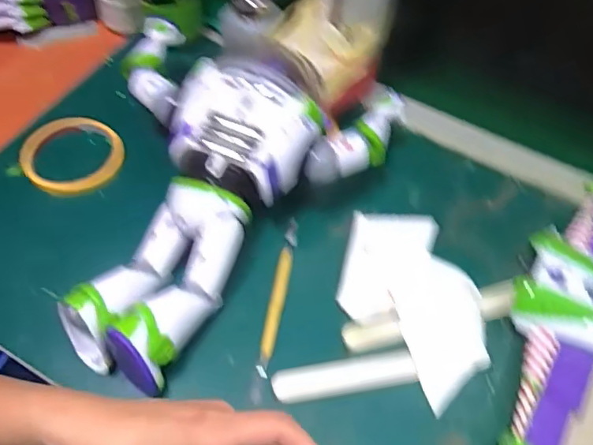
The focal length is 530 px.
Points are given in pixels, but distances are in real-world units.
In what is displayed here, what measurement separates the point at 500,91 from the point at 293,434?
3.105 feet

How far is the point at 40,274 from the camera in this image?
444 millimetres

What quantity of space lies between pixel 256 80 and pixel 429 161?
203mm

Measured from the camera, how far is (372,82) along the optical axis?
596mm

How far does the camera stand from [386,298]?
45.9cm

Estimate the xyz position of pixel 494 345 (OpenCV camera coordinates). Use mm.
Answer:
(165, 102, 450)

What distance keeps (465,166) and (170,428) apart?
403 mm

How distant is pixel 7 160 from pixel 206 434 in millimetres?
376

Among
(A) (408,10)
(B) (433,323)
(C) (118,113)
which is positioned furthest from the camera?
(A) (408,10)

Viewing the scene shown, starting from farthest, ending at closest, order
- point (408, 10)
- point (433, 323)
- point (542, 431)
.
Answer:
point (408, 10), point (433, 323), point (542, 431)

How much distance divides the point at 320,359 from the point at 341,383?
0.03 m

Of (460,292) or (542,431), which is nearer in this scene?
(542,431)

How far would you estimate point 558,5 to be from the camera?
894mm

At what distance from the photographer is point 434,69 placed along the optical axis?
1.01 m

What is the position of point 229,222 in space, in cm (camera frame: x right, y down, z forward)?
(-5.3, 0.0, 42.1)

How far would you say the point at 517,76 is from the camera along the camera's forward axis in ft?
3.36

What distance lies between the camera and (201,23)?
0.62 metres

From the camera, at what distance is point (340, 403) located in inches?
16.05

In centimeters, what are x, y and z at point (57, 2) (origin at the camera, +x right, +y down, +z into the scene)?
(-27.2, -25.0, 60.0)

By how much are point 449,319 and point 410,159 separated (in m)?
0.17

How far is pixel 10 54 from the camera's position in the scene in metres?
0.61

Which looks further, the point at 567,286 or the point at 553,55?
the point at 553,55
